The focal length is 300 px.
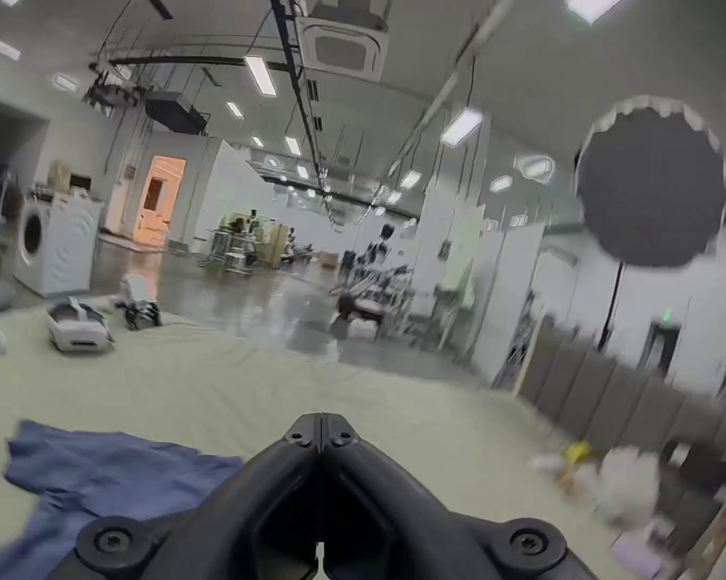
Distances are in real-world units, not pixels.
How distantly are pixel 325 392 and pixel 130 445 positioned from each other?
2.116 feet

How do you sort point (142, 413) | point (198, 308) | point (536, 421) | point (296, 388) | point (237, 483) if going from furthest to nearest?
point (198, 308) > point (536, 421) > point (296, 388) > point (142, 413) > point (237, 483)

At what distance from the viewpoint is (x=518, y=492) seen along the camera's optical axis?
2.072 feet

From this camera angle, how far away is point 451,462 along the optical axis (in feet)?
2.397

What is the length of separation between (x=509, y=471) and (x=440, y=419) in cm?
33.4

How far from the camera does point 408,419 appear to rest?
0.947 m

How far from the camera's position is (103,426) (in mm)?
372

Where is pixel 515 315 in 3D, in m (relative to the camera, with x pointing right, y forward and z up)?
(1.642, 3.005, -0.267)

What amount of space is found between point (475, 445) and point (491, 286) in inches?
132.76

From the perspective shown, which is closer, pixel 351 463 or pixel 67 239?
pixel 351 463

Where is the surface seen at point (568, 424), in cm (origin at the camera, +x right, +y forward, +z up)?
(82.0, 94.4, -51.7)

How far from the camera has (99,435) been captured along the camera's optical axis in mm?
345

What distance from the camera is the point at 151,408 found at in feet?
1.631

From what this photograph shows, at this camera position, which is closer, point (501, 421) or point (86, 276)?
point (501, 421)

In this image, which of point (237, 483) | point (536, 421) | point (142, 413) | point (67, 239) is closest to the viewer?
point (237, 483)

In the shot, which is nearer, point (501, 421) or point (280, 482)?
point (280, 482)

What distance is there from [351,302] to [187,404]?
381.4cm

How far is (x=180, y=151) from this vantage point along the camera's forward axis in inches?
215.79

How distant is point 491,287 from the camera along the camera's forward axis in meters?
3.909

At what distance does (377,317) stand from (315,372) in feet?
10.729

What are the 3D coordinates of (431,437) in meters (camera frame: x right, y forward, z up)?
(0.223, 0.855, -0.453)

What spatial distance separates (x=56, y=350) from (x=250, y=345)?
71.1 cm

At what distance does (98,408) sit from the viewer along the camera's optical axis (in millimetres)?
404
